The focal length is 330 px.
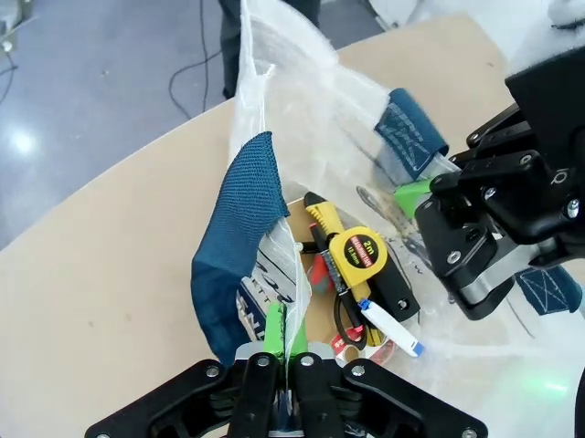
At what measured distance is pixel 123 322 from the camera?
1.243 feet

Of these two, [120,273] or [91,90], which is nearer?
[120,273]

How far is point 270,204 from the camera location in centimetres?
13.6

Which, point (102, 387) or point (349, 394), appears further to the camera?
point (102, 387)

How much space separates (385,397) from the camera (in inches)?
3.38

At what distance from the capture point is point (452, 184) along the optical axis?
0.14 m

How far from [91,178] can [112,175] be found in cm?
106.6

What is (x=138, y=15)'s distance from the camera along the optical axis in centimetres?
150.7

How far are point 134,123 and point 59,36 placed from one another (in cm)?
97.1

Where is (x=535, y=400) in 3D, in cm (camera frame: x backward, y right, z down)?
(-41.5, 45.2, 31.5)

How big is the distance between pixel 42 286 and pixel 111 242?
0.422ft

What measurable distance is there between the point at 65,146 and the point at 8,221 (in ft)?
1.51

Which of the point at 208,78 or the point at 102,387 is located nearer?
the point at 102,387

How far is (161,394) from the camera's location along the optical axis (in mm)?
82

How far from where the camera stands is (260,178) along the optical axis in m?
0.13

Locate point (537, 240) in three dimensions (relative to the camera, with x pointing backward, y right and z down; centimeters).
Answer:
(-8.8, 8.4, 0.5)

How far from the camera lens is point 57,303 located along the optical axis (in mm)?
370

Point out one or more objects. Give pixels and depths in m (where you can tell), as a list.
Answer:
- marker [388,328]
- navy handle [239,237]: 0.154 m
- yellow tape measure [361,256]: 0.318 m
